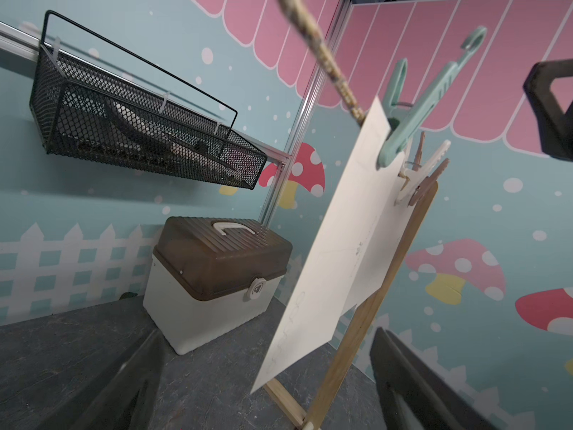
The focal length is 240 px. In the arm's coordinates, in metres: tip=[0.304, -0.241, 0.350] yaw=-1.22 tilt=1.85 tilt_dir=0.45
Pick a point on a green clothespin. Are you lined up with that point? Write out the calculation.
Green clothespin: pixel (404, 129)
Where the gripper would land if it went straight down: below the picture
Error right in the picture ~ 0.040 m
Error up in the picture ~ 0.045 m
Picture right, in the arm's axes = (cos(yaw), sin(yaw)) = (cos(-1.22), sin(-1.22)) = (0.344, -0.939)
Picture up, in the arm's axes = (-sin(yaw), cos(yaw)) = (0.939, 0.344)
Move = error right * picture right + error up * picture up = 0.040 * (0.344, -0.939) + 0.045 * (0.939, 0.344) = (0.056, -0.022) m
New position = tip + move = (0.304, -0.241) + (0.056, -0.022) = (0.360, -0.263) m
Length of the move = sqrt(0.056**2 + (-0.022)**2) = 0.060 m
Lined up (within 0.02 m)? 0.060 >= 0.02, so no
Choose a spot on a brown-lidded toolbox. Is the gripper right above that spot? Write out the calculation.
Brown-lidded toolbox: pixel (220, 260)
Where the gripper would land if it went straight down: below the picture
Error right in the picture ~ -0.042 m
Error up in the picture ~ 0.343 m
Picture right, in the arm's axes = (cos(yaw), sin(yaw)) = (cos(-1.22), sin(-1.22)) = (0.344, -0.939)
Picture up, in the arm's axes = (-sin(yaw), cos(yaw)) = (0.939, 0.344)
Move = error right * picture right + error up * picture up = -0.042 * (0.344, -0.939) + 0.343 * (0.939, 0.344) = (0.308, 0.157) m
New position = tip + move = (0.304, -0.241) + (0.308, 0.157) = (0.612, -0.084) m
Length of the move = sqrt(0.308**2 + 0.157**2) = 0.346 m
Lined up (within 0.02 m)? 0.346 >= 0.02, so no
